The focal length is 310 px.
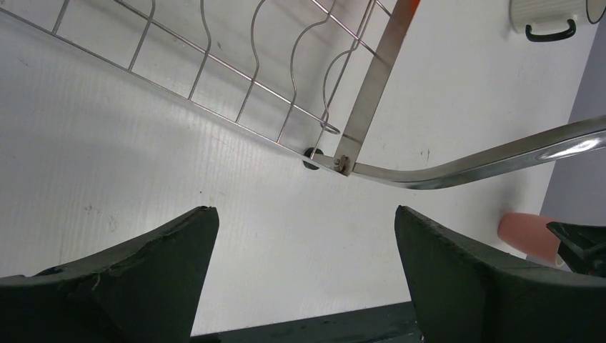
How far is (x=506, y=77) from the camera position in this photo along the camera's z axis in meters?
0.52

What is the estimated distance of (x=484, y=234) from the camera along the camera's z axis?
58.2 centimetres

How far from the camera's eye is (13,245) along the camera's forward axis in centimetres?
21.4

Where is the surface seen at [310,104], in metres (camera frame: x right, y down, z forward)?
(0.003, -0.072, 0.322)

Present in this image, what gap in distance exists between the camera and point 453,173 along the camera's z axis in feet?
0.64

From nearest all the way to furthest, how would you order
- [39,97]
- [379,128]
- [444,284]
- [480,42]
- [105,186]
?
[444,284], [39,97], [105,186], [379,128], [480,42]

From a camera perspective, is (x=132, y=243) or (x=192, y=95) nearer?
(x=132, y=243)

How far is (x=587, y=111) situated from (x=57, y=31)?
98.5cm

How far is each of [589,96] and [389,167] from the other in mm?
674

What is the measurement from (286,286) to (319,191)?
0.373 feet

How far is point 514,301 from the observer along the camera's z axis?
2.45 inches

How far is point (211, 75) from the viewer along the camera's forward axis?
0.863ft

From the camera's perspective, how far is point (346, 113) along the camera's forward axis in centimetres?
35.0

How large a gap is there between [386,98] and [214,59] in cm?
21.1

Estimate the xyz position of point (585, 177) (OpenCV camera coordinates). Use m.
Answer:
(0.650, 0.008, 0.715)

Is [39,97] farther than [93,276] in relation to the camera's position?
Yes

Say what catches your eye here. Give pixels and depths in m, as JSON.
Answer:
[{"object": "dish rack", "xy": [373, 86], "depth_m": 0.277}]

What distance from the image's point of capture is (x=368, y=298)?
43.4 cm
